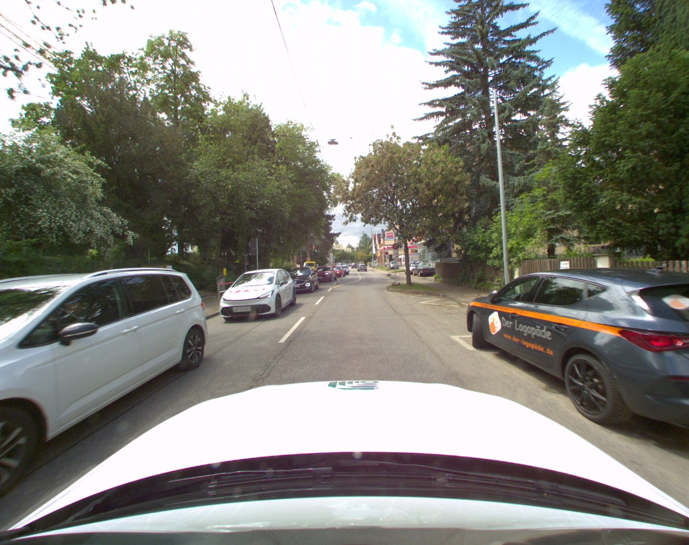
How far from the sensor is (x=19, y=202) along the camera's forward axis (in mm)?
10836

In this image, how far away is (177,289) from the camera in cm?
493

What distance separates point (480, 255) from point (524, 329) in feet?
33.9

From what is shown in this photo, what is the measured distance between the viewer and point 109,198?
1477 cm

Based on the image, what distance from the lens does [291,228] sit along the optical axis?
3157 centimetres

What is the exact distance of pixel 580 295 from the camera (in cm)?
326

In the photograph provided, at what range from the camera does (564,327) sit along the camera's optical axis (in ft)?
10.9

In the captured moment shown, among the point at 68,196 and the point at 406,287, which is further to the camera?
the point at 406,287

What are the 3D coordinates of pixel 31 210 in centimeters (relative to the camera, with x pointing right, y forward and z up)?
(-1078, 1085, 211)

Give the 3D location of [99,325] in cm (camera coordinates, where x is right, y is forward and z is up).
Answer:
(-239, 310, -51)

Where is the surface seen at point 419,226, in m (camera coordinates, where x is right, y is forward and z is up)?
(3.78, 15.58, 2.31)

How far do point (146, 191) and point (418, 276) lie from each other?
73.6 ft

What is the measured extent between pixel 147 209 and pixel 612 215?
18723 millimetres

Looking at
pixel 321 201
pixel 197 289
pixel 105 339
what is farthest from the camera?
pixel 321 201

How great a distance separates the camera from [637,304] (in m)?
2.68

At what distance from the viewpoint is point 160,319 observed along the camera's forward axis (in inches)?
166

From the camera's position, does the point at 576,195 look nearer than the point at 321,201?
Yes

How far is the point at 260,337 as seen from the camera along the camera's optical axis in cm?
663

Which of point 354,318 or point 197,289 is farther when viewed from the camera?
point 354,318

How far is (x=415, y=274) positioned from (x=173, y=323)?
1141 inches

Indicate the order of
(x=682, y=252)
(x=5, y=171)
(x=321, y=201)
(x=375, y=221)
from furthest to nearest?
(x=321, y=201), (x=375, y=221), (x=5, y=171), (x=682, y=252)

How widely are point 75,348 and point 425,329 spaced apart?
607 cm

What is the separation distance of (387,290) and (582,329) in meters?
14.5
